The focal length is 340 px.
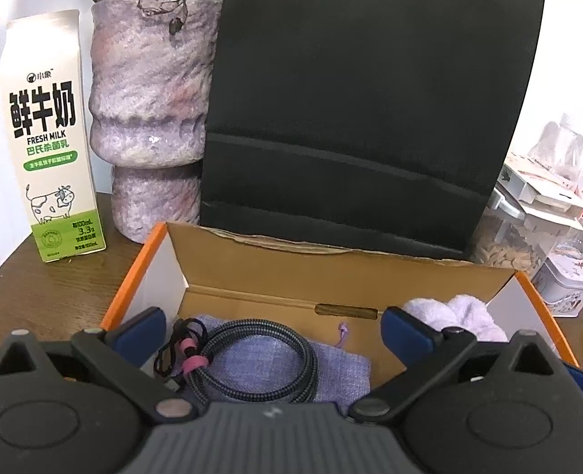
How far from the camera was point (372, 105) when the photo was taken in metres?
0.243

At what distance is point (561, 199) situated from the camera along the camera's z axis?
24.1 centimetres

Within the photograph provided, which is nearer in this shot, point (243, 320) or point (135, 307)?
point (135, 307)

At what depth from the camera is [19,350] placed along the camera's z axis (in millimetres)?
67

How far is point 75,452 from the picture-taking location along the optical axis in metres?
0.039

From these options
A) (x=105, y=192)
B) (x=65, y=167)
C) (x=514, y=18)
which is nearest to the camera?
(x=514, y=18)

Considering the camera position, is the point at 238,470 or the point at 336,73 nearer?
the point at 238,470

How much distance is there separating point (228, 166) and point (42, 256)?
20.9cm

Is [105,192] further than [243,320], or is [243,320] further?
[105,192]

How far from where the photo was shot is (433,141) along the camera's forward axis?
0.249 metres

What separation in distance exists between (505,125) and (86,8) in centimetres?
46.4

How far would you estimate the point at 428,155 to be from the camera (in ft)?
0.840

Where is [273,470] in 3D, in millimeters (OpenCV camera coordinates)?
(-2, 37, 44)

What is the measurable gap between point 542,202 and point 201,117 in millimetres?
323

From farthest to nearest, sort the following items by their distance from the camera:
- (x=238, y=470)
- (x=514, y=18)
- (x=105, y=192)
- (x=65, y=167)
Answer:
1. (x=105, y=192)
2. (x=65, y=167)
3. (x=514, y=18)
4. (x=238, y=470)

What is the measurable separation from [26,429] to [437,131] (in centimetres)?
28.9

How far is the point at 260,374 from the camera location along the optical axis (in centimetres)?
21.4

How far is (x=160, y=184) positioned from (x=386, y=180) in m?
0.202

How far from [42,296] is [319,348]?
0.246 metres

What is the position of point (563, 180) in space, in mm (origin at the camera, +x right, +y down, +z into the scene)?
(339, -66, 314)

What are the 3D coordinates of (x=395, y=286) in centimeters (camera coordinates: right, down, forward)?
(9.0, 4.3, 28.0)

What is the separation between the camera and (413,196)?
27.7 centimetres

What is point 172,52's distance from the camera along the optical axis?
0.714 feet
